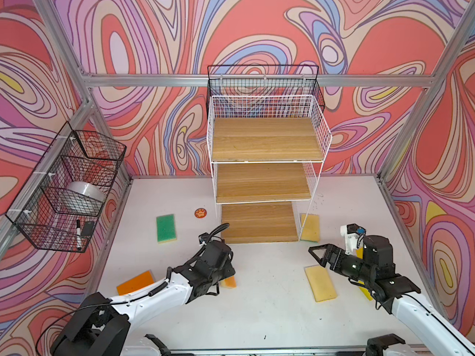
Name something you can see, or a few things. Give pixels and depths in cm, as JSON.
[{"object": "silver tape roll", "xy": [84, 192], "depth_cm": 74.0}, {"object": "green sponge", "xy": [165, 224], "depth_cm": 104.8}]
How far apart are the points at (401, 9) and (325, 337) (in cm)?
100.5
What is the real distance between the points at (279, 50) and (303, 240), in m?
0.667
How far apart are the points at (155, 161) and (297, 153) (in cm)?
73.2
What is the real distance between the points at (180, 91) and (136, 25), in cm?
23.3
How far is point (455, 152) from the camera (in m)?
0.852
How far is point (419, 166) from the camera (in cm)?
105.0
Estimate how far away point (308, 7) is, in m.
0.804
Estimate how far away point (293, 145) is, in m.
0.738
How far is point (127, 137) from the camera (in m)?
1.107
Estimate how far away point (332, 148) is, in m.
1.185
